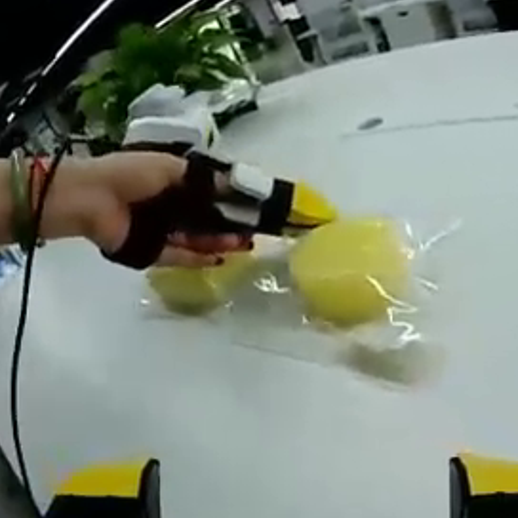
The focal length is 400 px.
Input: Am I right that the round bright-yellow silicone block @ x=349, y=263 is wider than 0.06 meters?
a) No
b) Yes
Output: b
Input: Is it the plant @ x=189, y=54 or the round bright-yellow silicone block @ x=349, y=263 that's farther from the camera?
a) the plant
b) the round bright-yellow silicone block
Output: a
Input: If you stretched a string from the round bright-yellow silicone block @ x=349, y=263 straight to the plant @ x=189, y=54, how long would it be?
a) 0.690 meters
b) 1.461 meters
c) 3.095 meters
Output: a
